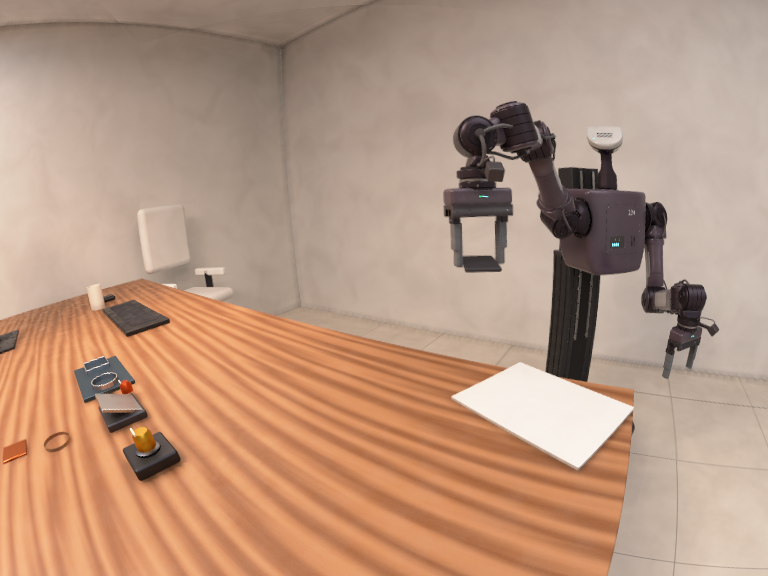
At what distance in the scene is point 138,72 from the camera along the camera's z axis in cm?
216.9

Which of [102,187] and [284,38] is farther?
[284,38]

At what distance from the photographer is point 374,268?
3.249m

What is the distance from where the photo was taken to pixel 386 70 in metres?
2.652

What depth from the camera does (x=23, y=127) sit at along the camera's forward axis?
149.8cm

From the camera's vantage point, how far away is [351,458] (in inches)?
21.12

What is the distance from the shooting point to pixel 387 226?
305.1cm

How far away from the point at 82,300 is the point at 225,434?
211.6 cm

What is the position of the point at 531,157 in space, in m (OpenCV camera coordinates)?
(0.353, -0.312, 0.776)

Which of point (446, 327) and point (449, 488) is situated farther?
point (446, 327)

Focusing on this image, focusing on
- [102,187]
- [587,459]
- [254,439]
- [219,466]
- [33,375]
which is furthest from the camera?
[102,187]

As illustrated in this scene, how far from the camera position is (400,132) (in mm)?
2740

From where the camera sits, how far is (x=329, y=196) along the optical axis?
11.051 feet

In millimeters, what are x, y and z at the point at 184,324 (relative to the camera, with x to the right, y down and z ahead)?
(-776, 142, 1253)

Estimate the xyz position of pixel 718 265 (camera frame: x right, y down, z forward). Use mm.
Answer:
(2098, -141, 1571)

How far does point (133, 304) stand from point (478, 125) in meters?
1.761

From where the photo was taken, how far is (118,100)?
82.63 inches

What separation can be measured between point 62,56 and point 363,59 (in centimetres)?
261.3

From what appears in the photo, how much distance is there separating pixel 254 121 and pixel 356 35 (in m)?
1.326

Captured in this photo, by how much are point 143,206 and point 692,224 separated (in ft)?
13.118

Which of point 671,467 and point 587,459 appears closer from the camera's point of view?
point 587,459

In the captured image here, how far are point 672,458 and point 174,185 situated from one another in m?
3.875

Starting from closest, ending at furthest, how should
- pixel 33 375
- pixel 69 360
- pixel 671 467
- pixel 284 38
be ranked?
1. pixel 33 375
2. pixel 69 360
3. pixel 671 467
4. pixel 284 38
